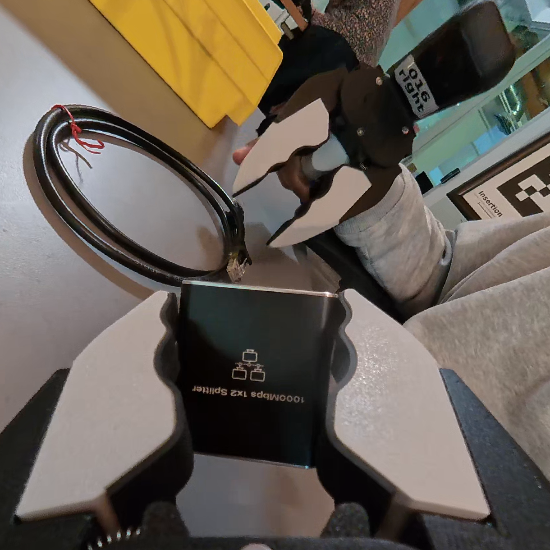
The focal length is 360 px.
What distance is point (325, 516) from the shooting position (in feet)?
0.63

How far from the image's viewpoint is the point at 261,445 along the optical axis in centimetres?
10.8

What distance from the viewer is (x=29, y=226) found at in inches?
6.19

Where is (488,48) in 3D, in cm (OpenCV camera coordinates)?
(11.6, -12.1, 22.1)

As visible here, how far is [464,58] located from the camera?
227 mm

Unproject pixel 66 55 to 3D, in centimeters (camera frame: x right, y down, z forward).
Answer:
(-14.6, -14.9, 26.8)

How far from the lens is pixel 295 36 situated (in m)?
1.64

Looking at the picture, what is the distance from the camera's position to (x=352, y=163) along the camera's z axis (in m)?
0.30

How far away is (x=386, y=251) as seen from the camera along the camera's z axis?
449 millimetres

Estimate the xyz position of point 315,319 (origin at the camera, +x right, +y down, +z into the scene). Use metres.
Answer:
(0.013, 0.015, 0.115)

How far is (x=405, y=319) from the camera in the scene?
0.52 metres

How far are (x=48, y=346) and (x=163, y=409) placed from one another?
83mm

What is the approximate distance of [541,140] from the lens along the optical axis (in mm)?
884

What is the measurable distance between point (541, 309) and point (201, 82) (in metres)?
0.39
